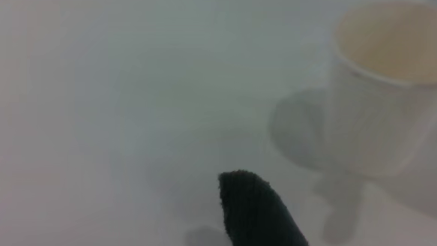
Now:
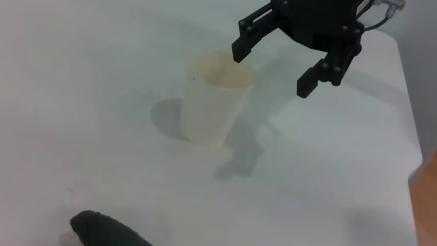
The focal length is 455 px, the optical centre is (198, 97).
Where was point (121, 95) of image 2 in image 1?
[214, 110]
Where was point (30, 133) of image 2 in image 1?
[83, 227]
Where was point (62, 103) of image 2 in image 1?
[126, 149]
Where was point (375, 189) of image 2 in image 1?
out of view
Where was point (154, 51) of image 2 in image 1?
[244, 15]
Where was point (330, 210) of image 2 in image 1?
out of view
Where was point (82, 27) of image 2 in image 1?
[132, 3]
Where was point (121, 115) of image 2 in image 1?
[223, 151]
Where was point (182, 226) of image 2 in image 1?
out of view
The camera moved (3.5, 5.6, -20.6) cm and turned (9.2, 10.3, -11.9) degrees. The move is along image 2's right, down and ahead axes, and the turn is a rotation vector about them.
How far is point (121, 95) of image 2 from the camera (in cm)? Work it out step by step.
Match in image 1: (214, 110)
Lens distortion: small
Corrected for the turn = (214, 110) rotated by (-9.2, -10.3, 11.9) degrees = (121, 179)
Disparity in y = 179 - 95 = 84 px
Pixels from centre = 179 - 97 = 82 px
Depth = (focal length * move down - pixels from centre * move ahead) / disparity = (455 * 5.6 - 82 * (-20.6)) / 84 = (2548 - (-1689.2)) / 84 = 4237.2 / 84 = 50.4 cm
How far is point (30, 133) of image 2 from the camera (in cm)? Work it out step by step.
Match in image 1: (83, 227)
Lens distortion: small
Corrected for the turn = (83, 227) rotated by (-9.2, -10.3, 11.9) degrees = (-56, 283)
Disparity in y = 283 - 133 = 150 px
Pixels from centre = 283 - 97 = 186 px
Depth = (focal length * move down - pixels from centre * move ahead) / disparity = (455 * 5.6 - 186 * (-20.6)) / 150 = (2548 - (-3831.6)) / 150 = 6379.6 / 150 = 42.5 cm
